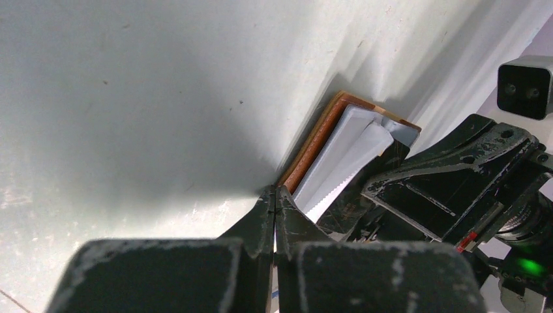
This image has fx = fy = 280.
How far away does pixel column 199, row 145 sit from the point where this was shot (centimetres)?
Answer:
Roughly 9.6 centimetres from the viewpoint.
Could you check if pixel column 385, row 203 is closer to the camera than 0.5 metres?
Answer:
yep
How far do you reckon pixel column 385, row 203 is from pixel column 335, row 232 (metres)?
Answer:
0.045 metres or so.
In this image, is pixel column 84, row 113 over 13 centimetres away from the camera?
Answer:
nope
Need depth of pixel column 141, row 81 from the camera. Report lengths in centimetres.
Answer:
Maybe 7.0 centimetres.
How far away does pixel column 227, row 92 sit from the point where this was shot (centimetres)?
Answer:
Close to 9.1 centimetres.
